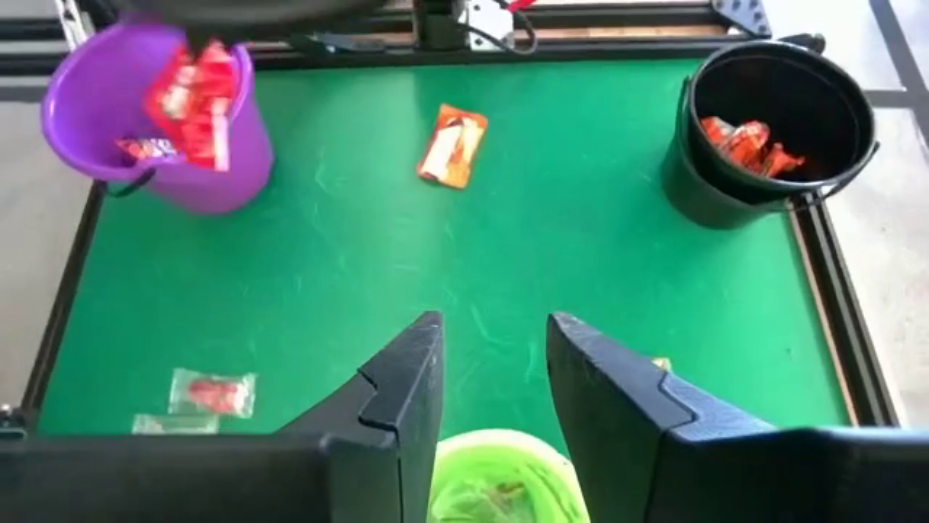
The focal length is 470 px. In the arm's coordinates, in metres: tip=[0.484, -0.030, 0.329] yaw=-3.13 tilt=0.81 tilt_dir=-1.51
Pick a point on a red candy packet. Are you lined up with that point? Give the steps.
Red candy packet: pixel (192, 95)
Where the gripper would land if it went straight down: (494, 432)
Error right in the image: about -0.226 m
Error up in the image: about 0.239 m
Image right, in the arm's axes = (cos(yaw), sin(yaw)) = (cos(-3.13), sin(-3.13)) = (-1.000, -0.012)
Image up, in the arm's axes = (-sin(yaw), cos(yaw)) = (0.012, -1.000)
Move = error right * image right + error up * image up = -0.226 * (-1.000, -0.012) + 0.239 * (0.012, -1.000) = (0.229, -0.236) m
Target = tip + move = (0.484, -0.030) + (0.229, -0.236) = (0.713, -0.266) m
Length of the move = sqrt(0.229^2 + (-0.236)^2) = 0.329 m
Lined up (within 0.02 m)? 0.329 >= 0.02, so no
